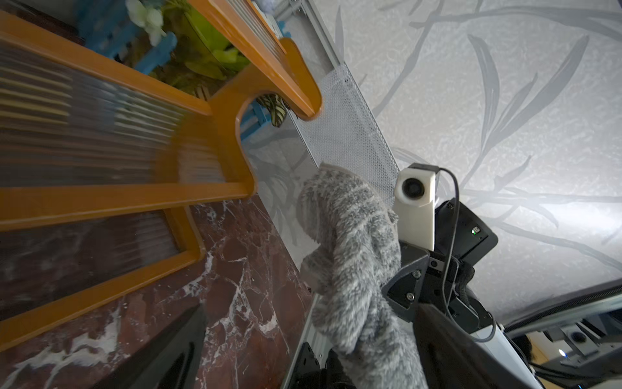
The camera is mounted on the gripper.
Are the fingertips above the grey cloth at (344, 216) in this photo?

no

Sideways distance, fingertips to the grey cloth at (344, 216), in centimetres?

right: 2.7 cm

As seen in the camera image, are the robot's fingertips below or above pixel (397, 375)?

above

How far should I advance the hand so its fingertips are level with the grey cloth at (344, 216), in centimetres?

8.2 cm

